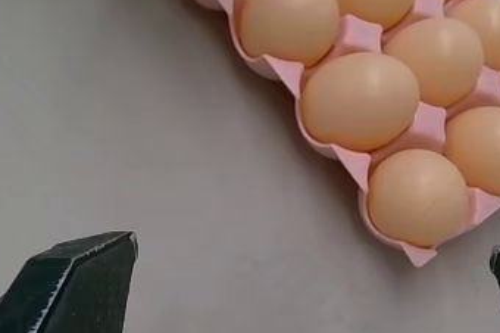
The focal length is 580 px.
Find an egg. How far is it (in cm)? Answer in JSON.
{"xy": [359, 102], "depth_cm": 22.3}
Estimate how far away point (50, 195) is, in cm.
21.1
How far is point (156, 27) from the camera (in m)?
0.262
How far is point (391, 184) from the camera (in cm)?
22.1
